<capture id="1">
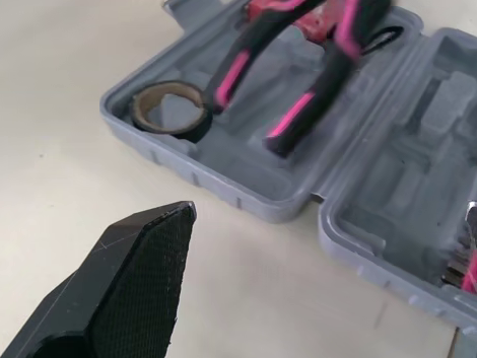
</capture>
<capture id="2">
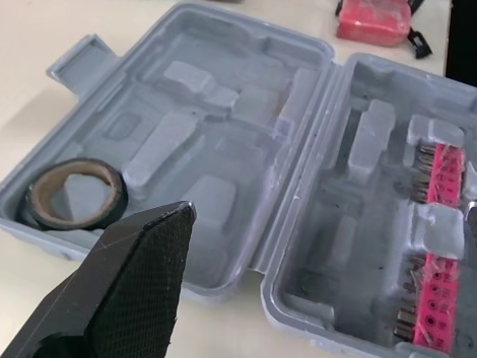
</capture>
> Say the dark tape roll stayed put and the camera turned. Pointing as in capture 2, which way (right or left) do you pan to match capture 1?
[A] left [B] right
[A] left
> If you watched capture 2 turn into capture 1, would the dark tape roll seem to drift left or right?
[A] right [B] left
[A] right
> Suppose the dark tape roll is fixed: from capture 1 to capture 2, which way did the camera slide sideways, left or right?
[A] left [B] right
[B] right
